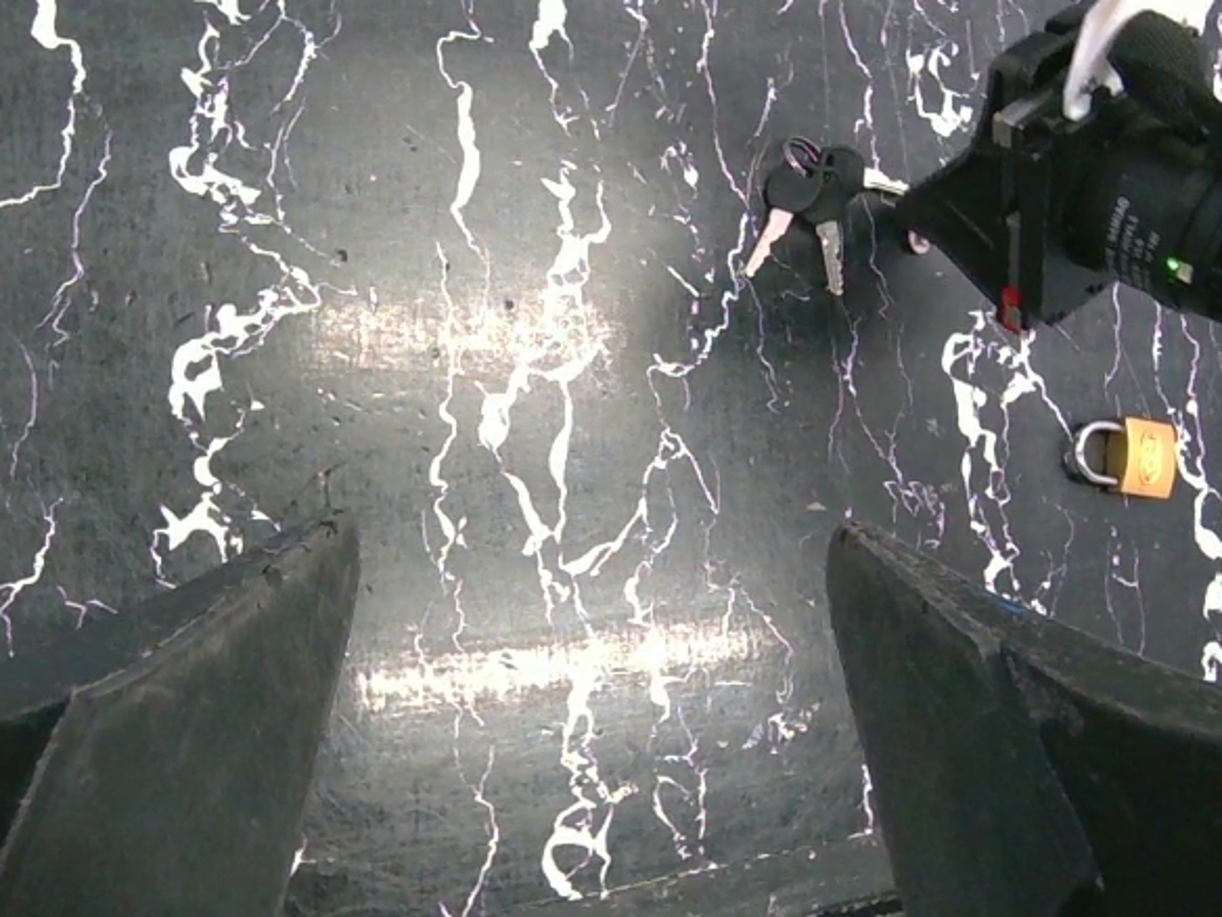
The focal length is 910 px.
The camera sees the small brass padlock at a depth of 0.43 m.
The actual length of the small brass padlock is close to 0.05 m.
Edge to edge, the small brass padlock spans 0.04 m.
